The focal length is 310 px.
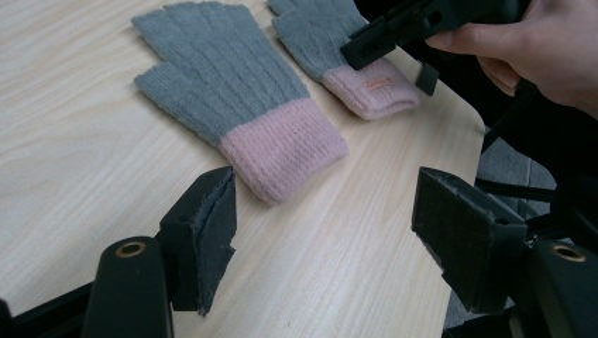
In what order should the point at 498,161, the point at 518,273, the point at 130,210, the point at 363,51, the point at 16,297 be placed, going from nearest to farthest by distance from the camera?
the point at 518,273, the point at 16,297, the point at 130,210, the point at 363,51, the point at 498,161

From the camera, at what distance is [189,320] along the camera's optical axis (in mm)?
146

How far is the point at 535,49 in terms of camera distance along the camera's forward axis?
7.80 inches

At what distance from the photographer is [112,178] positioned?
16.0 cm

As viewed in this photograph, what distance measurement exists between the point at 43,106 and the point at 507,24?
0.289 m

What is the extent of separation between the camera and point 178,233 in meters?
0.069

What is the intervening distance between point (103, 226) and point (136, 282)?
0.114 metres

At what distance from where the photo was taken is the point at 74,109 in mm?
168

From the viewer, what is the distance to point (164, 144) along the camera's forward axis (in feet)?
0.589

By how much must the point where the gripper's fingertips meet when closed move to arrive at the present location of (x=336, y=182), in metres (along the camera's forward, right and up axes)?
(0.103, 0.017, -0.002)

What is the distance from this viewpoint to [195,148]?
0.186m

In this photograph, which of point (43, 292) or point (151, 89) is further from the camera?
point (151, 89)

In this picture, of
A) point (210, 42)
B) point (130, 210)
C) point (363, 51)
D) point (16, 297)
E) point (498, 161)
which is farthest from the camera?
point (498, 161)

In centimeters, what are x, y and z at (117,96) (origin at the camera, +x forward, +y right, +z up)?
(18.1, -10.8, 4.3)

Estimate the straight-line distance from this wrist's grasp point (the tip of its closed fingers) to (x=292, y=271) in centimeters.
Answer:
8.2

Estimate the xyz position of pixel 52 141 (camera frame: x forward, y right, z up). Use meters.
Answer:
(0.157, -0.127, 0.014)

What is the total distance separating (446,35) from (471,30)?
0.016m

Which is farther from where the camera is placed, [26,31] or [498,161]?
[498,161]

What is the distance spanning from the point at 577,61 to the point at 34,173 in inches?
12.54

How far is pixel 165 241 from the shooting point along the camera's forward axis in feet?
0.229

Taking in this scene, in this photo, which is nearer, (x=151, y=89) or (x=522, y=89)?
(x=151, y=89)

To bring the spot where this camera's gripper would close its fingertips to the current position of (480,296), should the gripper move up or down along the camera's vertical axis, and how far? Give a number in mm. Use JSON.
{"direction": "down", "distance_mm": 23}

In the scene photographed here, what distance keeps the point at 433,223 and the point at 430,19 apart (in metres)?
0.163

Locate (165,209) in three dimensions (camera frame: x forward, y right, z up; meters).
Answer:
(0.164, -0.072, -0.022)

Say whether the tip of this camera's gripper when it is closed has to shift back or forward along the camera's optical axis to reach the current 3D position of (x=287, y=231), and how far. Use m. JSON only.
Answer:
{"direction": "forward", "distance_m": 0.072}

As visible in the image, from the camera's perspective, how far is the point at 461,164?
0.926ft

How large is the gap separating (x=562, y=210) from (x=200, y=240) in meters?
0.325
